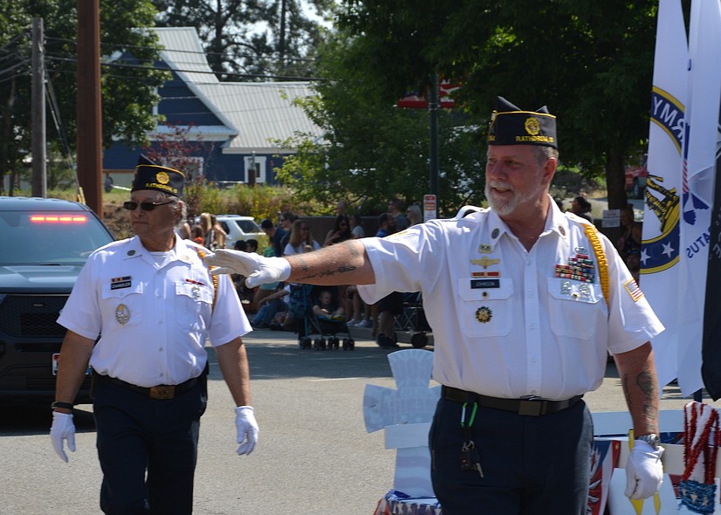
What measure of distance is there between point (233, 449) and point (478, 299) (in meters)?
6.96

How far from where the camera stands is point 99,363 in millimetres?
5726

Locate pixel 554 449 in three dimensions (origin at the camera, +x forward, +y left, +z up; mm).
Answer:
(4372, -597, -589)

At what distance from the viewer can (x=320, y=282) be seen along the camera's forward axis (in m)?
4.19

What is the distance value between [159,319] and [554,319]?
197 centimetres

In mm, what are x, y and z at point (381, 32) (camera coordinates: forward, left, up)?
(21375, -309, 3383)

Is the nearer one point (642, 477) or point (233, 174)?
point (642, 477)

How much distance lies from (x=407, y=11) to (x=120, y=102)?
2983 centimetres

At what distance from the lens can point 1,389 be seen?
454 inches

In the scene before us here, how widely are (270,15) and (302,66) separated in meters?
3.89

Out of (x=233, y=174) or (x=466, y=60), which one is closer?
(x=466, y=60)

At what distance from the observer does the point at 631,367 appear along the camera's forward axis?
468cm

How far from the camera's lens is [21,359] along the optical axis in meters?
11.5

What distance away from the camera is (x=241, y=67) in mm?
77847

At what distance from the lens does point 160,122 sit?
60328mm

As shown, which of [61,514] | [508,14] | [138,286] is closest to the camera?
[138,286]

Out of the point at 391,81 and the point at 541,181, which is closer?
the point at 541,181

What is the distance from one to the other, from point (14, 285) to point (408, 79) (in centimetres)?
1117

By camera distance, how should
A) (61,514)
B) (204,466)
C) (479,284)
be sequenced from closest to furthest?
(479,284), (61,514), (204,466)

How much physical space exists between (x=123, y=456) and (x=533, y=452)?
6.16 ft

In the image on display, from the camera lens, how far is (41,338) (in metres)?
11.7

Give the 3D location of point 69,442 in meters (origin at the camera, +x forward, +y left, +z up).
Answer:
(6.13, 1.26, -0.80)

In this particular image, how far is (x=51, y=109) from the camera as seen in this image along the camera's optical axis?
48.8m
